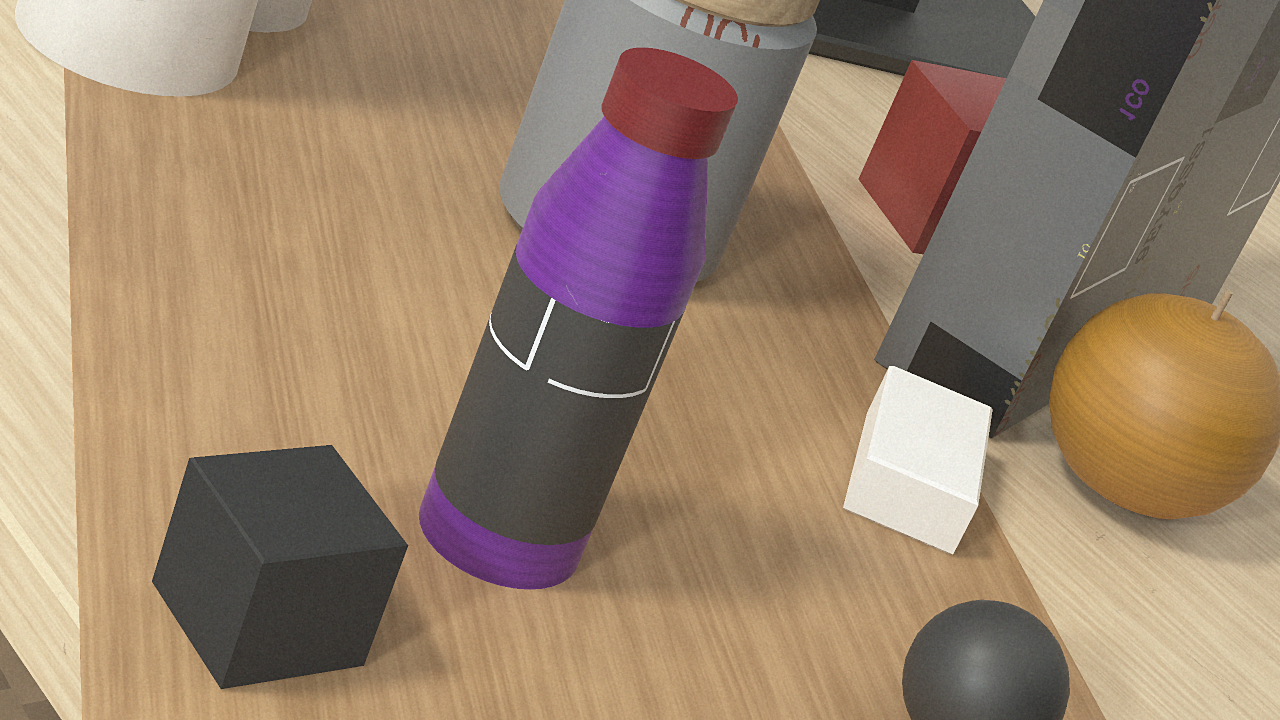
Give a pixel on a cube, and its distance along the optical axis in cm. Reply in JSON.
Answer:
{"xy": [277, 564], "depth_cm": 50.7}

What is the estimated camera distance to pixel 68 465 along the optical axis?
1.881ft

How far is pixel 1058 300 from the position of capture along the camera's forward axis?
0.726 meters

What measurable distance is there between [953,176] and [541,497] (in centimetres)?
31.5

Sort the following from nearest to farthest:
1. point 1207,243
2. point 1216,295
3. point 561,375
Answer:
point 561,375 → point 1207,243 → point 1216,295

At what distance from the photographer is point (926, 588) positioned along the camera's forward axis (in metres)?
0.662

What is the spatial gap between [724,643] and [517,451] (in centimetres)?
8.1

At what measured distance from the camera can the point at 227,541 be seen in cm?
51.5

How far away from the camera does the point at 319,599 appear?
52.2 cm

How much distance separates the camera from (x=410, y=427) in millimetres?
640

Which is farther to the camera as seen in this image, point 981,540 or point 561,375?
point 981,540

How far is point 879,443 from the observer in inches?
26.80

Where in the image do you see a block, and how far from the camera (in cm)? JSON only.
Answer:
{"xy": [920, 460], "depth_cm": 68.1}

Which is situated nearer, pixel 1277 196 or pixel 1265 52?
pixel 1265 52

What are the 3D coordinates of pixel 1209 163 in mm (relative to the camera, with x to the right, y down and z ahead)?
(193, -67, 778)

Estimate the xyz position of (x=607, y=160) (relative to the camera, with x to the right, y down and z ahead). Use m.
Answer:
(-0.008, -0.047, 0.544)

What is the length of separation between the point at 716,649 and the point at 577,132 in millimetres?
198

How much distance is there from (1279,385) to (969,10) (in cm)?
40.4

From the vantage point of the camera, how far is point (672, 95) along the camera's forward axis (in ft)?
1.755
